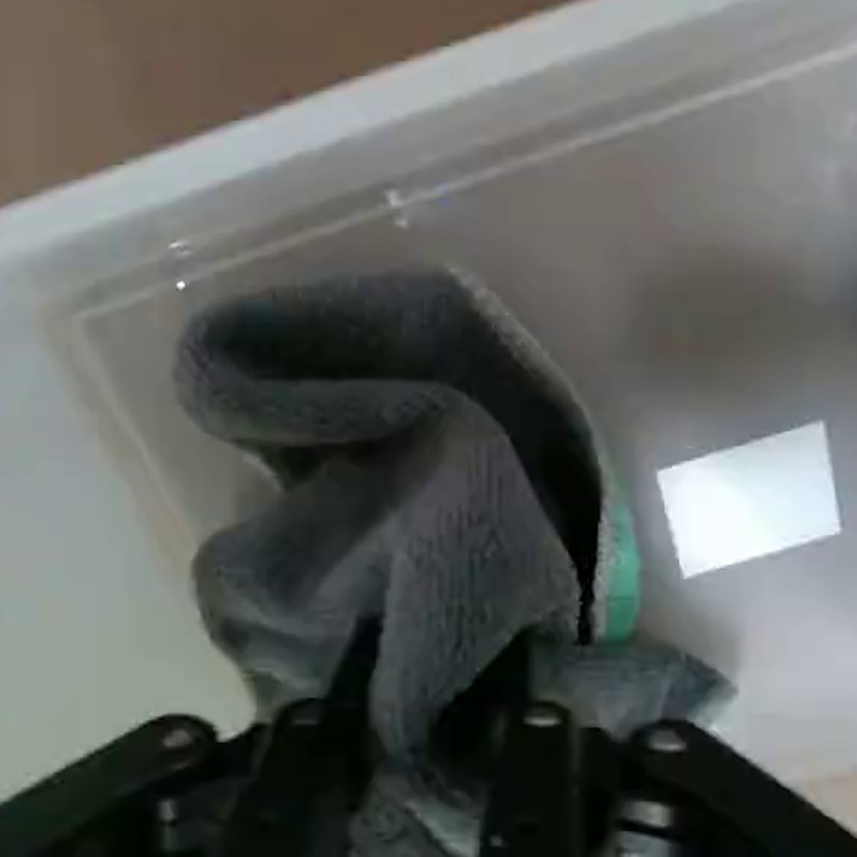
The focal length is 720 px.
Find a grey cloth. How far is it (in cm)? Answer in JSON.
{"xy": [445, 508], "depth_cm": 13.4}
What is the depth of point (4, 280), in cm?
16.1
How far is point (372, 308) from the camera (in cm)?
15.6
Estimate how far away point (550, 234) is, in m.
0.163
